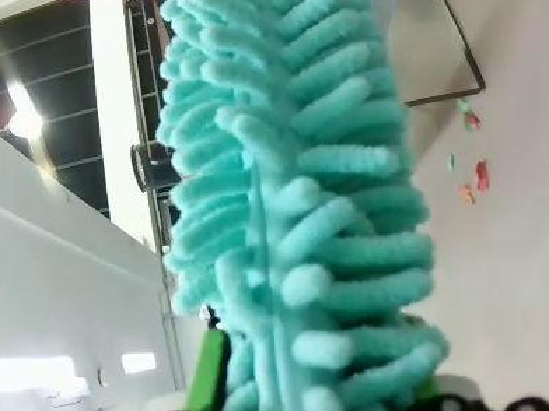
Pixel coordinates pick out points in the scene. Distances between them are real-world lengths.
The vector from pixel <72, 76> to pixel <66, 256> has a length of 283 cm.
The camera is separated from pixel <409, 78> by 70 cm.
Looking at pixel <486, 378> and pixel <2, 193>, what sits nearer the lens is pixel <486, 378>.
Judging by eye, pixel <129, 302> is 434 cm from the camera.
